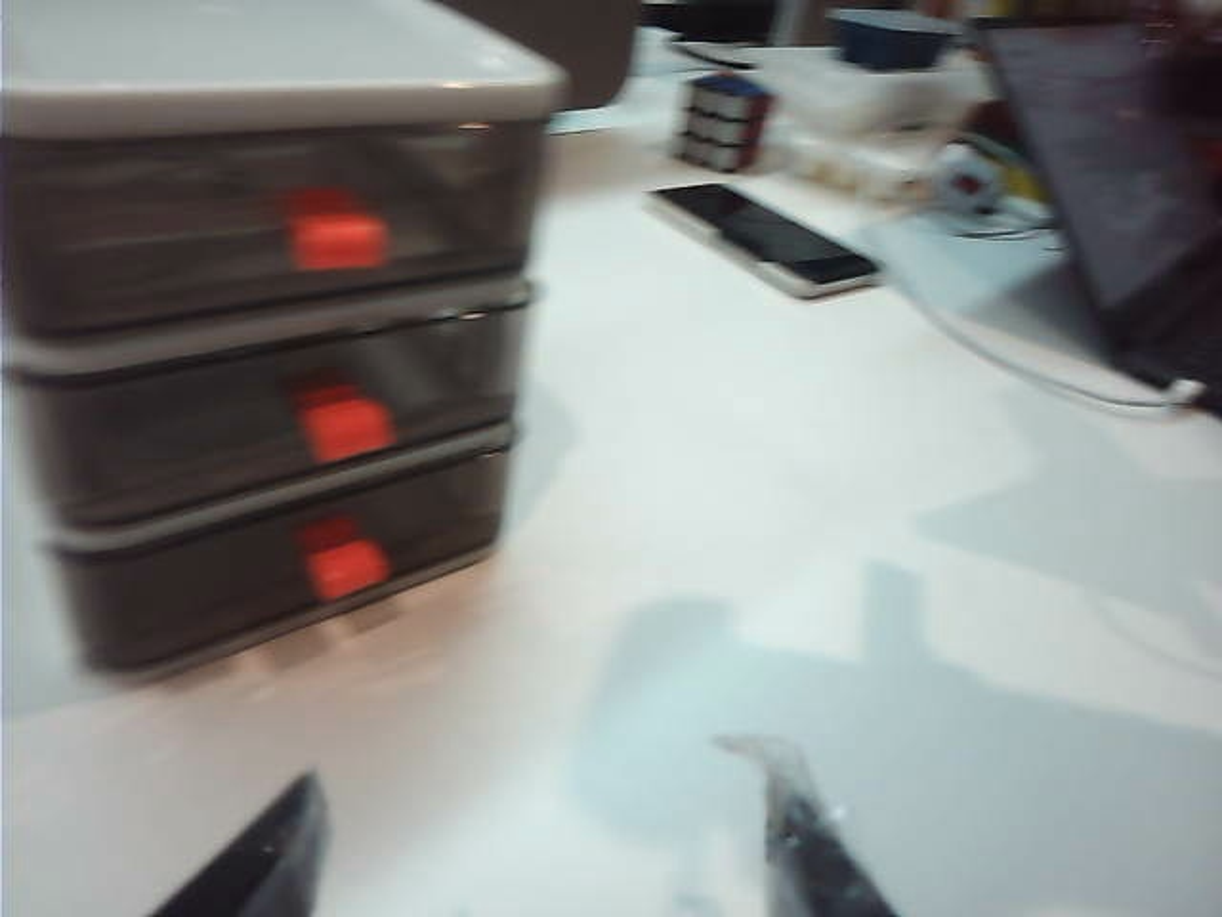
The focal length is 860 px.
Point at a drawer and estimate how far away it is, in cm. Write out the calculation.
Pixel: (155, 440)
Endpoints: (34, 454), (516, 383)
Span in the image = √((516 - 34)² + (454 - 383)²) = 487 px
True span ≈ 12.9 cm
Depth = focal length · true span / span in the image = 860 · 12.9 / 487 = 22.8 cm
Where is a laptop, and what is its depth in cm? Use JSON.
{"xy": [1121, 170], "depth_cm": 58.3}
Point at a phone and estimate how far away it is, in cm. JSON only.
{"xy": [808, 266], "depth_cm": 55.6}
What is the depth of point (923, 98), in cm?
71.6
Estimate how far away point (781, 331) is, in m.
0.495
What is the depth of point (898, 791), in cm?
25.1
